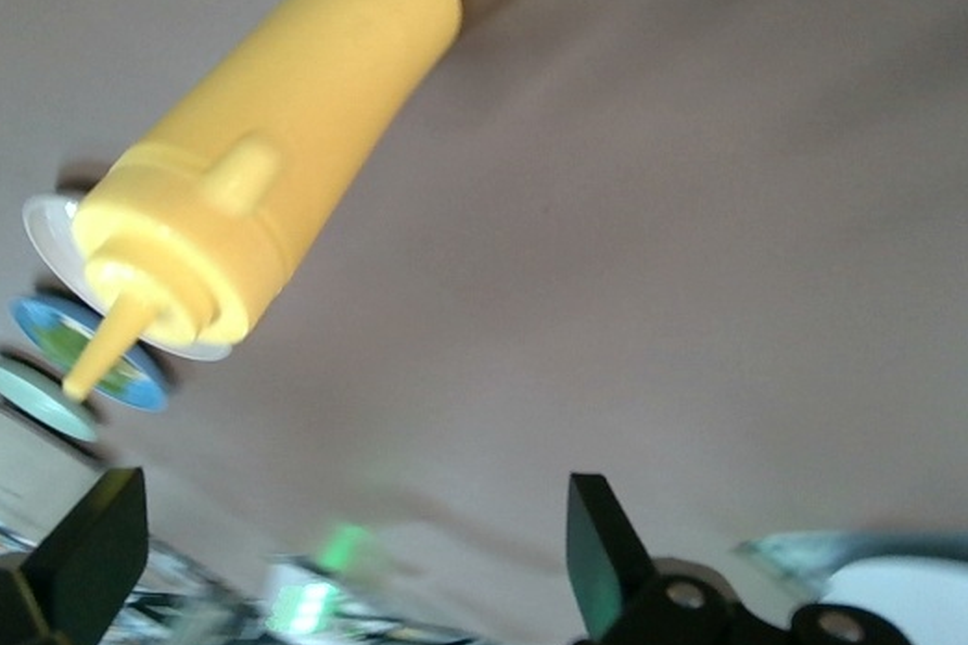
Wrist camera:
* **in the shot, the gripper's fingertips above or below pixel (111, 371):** Below
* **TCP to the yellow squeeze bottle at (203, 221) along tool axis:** 3.4cm
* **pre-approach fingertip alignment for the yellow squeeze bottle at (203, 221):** Left: 4.4cm, up: 5.8cm
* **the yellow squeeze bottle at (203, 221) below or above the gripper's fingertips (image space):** Above
